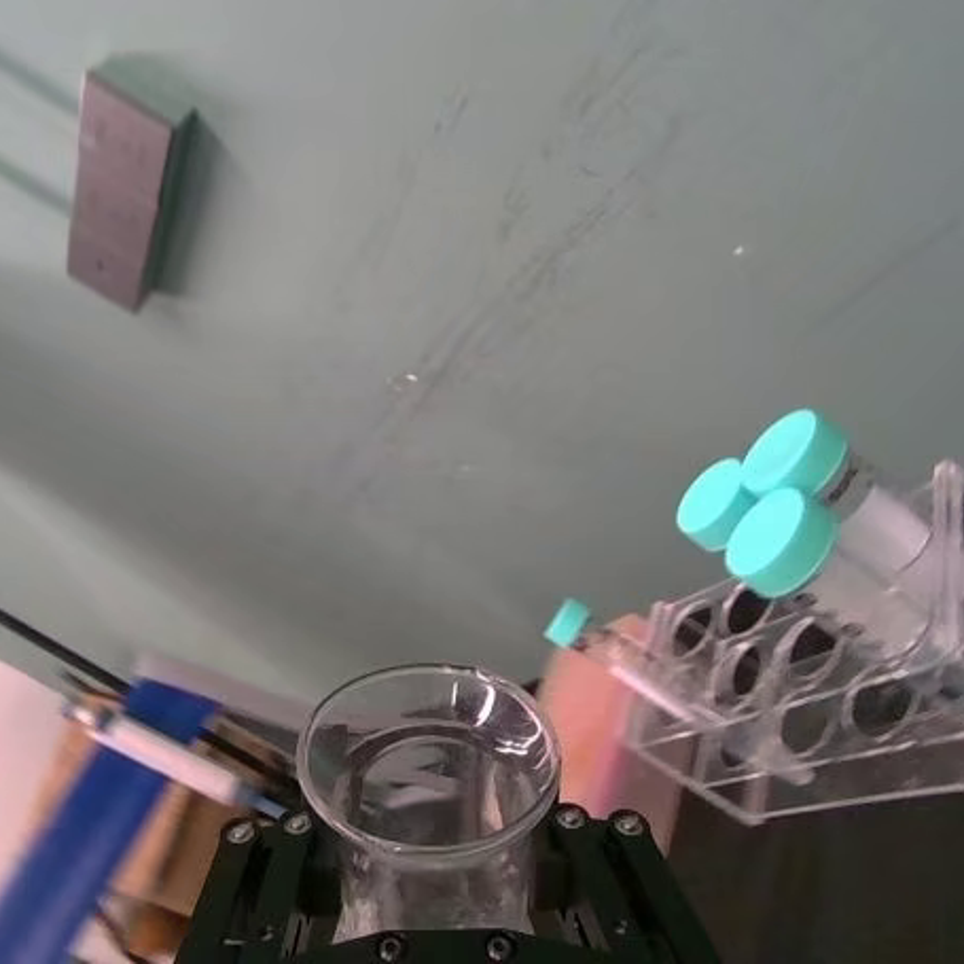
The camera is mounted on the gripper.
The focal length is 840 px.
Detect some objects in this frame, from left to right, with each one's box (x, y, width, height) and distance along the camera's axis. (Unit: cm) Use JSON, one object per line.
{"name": "blue plastic object", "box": [545, 597, 46, 51], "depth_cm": 36.7}
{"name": "tube with turquoise cap", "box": [545, 600, 269, 184], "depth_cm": 36.5}
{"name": "blue plastic object", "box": [676, 458, 80, 93], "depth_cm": 30.7}
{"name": "blue plastic object", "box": [725, 487, 112, 110], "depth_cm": 25.5}
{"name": "tube with turquoise cap", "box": [725, 487, 203, 168], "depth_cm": 25.3}
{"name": "blue plastic object", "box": [742, 409, 108, 87], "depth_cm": 27.2}

